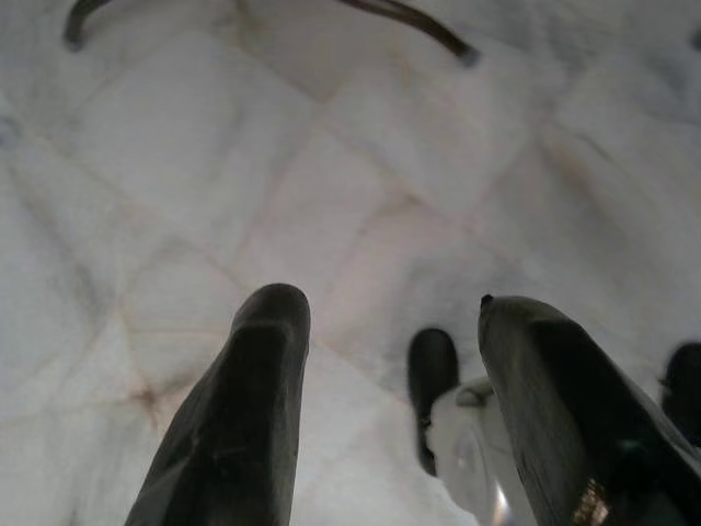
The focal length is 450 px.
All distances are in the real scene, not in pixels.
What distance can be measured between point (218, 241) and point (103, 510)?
427mm

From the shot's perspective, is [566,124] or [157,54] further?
[157,54]

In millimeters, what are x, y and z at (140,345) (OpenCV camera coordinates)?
(-320, 125, 666)

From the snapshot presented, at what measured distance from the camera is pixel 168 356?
0.660 meters

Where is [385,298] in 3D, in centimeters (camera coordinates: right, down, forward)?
(4.3, 5.1, 63.4)

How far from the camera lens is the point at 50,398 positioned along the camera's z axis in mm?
674

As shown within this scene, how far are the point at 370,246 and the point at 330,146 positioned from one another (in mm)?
162

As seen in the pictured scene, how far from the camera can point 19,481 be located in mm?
670

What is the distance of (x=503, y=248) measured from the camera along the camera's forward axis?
623 millimetres

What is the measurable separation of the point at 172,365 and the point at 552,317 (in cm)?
66.9

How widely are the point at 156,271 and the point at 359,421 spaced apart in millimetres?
376

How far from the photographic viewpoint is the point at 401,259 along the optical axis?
63.6 centimetres

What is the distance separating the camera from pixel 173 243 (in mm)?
678

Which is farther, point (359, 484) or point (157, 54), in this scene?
point (157, 54)

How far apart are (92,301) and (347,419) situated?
42.7 centimetres

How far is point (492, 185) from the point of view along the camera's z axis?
2.065ft

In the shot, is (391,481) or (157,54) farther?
(157,54)

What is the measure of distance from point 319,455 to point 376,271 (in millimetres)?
272

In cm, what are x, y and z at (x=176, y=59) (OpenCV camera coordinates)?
(-31.6, -36.1, 79.0)

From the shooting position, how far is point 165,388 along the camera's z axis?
65.5 centimetres

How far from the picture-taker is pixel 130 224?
0.690 metres
